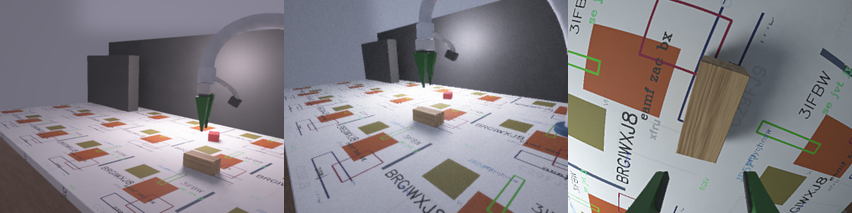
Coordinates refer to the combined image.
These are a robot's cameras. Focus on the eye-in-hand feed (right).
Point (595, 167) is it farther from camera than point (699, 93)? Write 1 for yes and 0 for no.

1

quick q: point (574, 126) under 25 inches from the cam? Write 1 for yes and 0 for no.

1

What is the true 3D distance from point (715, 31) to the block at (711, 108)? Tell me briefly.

Approximately 3.6 inches.

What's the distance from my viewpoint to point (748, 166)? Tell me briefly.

Roughly 10.9 inches from the viewpoint.

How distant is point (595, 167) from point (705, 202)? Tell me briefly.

Around 8.7 inches.

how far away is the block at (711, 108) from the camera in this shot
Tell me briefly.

7.5 inches or so.

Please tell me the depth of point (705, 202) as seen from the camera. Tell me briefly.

Point (705, 202) sits about 12.3 inches away.

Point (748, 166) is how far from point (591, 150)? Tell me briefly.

10.7 inches or so.

